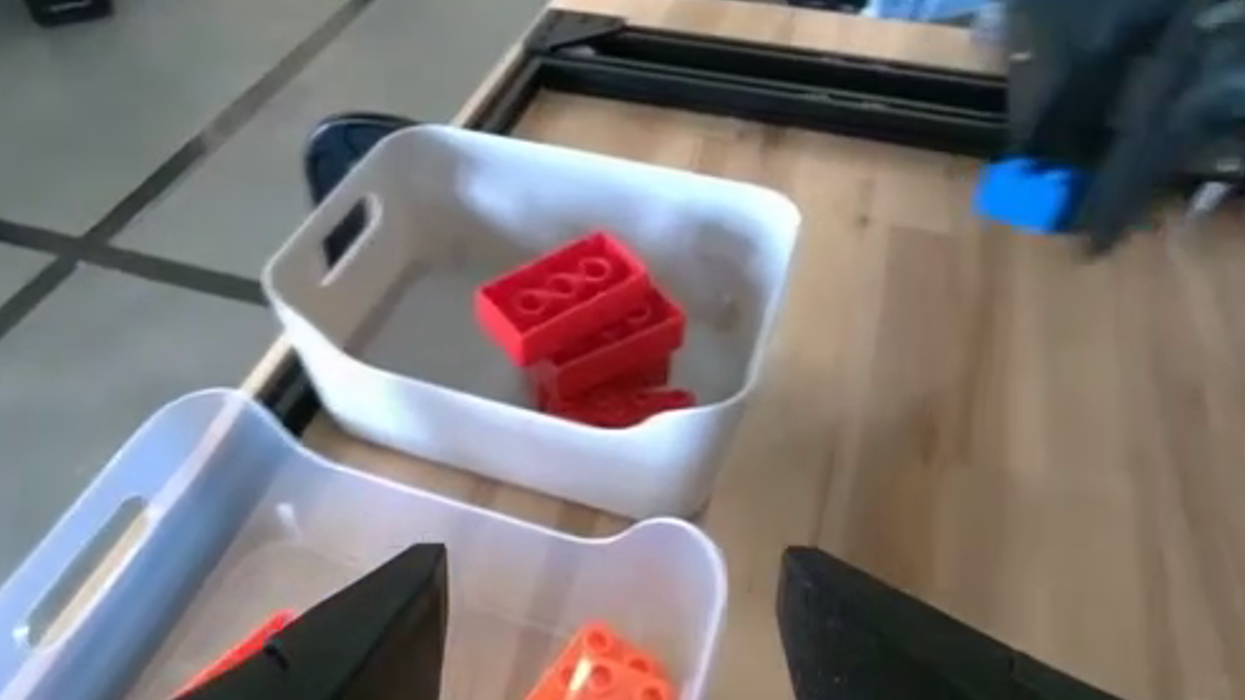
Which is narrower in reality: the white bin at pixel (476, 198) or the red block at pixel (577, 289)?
The red block
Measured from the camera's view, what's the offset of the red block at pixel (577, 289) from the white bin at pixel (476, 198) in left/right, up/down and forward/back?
4.8 centimeters right, 6.1 centimeters down, 7.9 centimeters back
